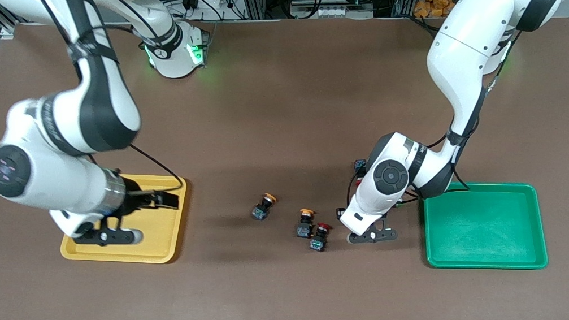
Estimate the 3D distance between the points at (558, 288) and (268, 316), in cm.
80.1
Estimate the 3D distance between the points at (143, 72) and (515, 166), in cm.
127.6
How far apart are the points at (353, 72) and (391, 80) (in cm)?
13.3
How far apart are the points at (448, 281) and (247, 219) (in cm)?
60.5
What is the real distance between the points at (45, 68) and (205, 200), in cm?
80.1
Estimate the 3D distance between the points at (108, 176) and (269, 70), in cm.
79.0
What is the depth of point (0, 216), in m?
1.12
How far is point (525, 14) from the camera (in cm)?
69.4
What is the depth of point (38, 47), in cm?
133.3
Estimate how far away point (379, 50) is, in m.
1.30
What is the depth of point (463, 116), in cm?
72.8
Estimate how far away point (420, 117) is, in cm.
121.0
